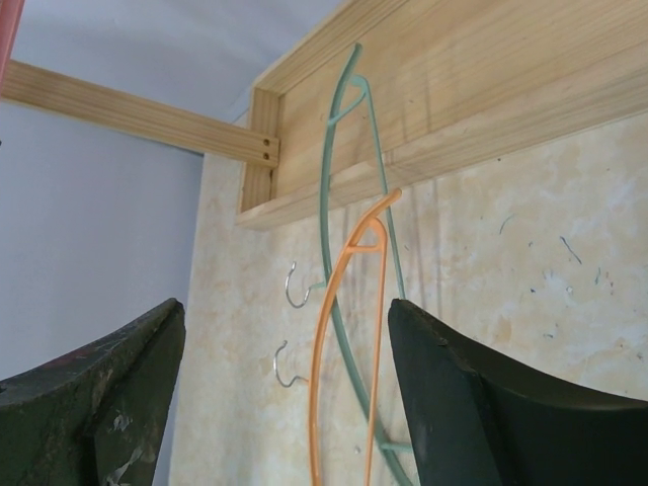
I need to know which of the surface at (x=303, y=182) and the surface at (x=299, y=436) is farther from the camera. The surface at (x=303, y=182)
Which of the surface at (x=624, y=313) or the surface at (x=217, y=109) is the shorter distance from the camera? The surface at (x=624, y=313)
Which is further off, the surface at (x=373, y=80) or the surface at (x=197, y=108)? The surface at (x=197, y=108)
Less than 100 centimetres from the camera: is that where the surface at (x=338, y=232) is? Yes
